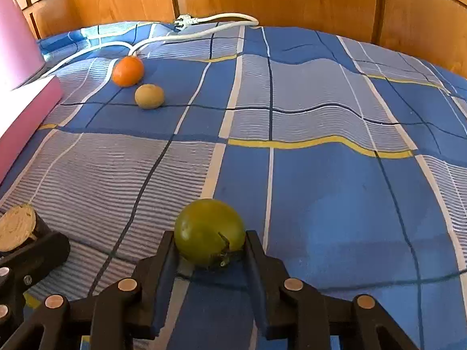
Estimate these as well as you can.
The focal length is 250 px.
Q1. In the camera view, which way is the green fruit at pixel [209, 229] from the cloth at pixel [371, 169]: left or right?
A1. left

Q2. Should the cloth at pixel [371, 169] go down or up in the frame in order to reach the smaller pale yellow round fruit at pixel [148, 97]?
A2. up

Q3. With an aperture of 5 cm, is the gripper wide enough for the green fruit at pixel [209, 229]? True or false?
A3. true

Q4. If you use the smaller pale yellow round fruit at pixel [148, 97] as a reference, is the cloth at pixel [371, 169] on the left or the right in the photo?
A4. right

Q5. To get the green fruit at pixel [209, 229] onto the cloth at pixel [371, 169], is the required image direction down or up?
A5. up

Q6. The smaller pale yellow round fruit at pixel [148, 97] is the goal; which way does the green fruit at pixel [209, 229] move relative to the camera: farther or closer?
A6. farther

